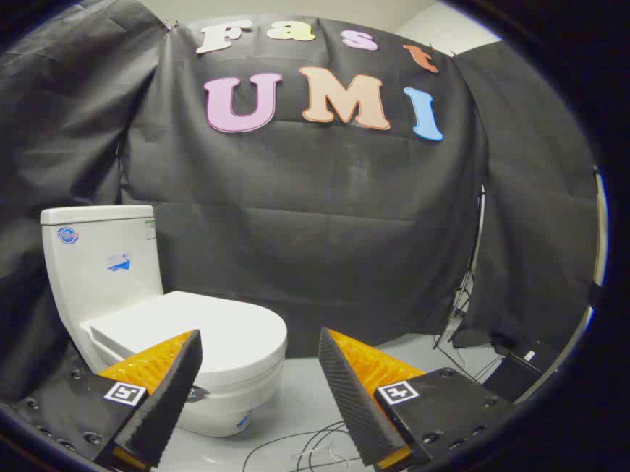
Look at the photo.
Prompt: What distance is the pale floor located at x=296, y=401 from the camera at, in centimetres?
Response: That's 54.3 centimetres.

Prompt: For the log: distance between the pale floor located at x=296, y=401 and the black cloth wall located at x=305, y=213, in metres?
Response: Close to 0.672 metres.

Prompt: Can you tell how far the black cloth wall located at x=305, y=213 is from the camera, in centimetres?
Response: Approximately 73.3 centimetres.

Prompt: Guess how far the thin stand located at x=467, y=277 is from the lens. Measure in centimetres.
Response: 91.8 centimetres, roughly.

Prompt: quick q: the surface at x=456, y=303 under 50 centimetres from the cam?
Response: No.

